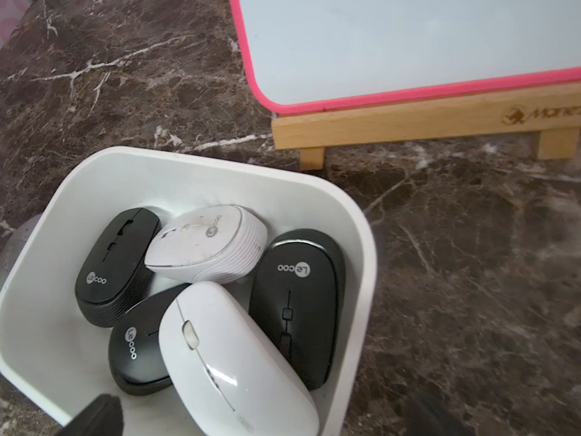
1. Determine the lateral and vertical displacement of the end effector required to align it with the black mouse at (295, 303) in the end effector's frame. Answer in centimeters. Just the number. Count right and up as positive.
(+2.2, -2.9)
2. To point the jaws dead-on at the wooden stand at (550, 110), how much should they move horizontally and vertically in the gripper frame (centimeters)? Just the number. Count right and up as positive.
(+14.9, +7.3)
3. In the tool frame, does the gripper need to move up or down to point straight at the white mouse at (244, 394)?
down
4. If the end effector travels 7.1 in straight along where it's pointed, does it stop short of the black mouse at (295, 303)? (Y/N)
N
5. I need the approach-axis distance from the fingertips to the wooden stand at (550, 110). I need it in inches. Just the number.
4.2
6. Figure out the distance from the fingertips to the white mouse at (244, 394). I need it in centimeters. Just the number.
7.1
